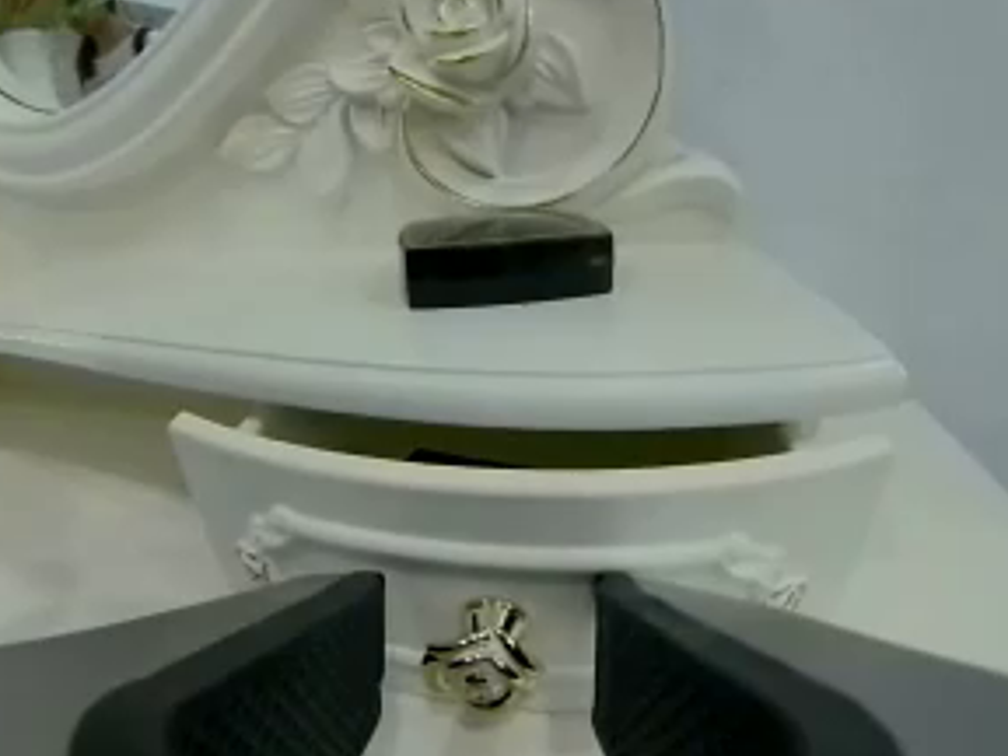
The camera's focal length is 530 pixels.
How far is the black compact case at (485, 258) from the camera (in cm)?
15.6
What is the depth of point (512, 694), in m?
0.11
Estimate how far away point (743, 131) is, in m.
0.24
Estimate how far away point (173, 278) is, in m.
0.23
